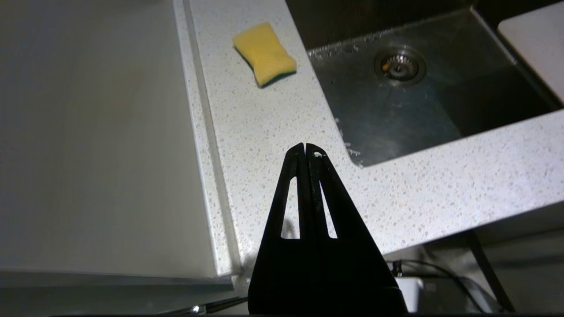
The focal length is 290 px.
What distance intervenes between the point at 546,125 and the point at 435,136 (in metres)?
0.24

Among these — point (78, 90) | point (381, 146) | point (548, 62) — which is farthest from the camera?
point (381, 146)

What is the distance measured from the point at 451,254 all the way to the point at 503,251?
20.7 centimetres

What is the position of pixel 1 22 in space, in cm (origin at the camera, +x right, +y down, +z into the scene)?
(-18.8, -9.3, 18.9)

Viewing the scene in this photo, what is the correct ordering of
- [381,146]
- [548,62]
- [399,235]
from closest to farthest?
[399,235]
[548,62]
[381,146]

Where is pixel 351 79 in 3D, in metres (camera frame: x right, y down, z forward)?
(0.163, -0.196, 0.679)

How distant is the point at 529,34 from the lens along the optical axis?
1.371 ft

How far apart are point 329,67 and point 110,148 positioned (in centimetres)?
56.4

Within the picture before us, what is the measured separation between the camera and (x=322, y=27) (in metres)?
0.66

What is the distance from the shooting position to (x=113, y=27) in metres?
0.34

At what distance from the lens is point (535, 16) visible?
43.3 cm

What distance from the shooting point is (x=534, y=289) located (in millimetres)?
792

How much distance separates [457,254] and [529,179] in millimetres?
883

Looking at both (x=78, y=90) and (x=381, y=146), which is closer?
(x=78, y=90)

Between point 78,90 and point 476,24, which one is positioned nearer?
point 78,90

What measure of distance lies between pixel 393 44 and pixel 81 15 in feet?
2.13

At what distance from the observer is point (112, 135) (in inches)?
10.60

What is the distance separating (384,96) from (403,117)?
70 mm

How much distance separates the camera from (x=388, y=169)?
338 millimetres

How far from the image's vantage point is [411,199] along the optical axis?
323 mm

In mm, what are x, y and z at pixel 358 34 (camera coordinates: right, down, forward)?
(183, -313, 696)

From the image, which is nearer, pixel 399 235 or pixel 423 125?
pixel 399 235

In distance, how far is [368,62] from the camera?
27.00 inches
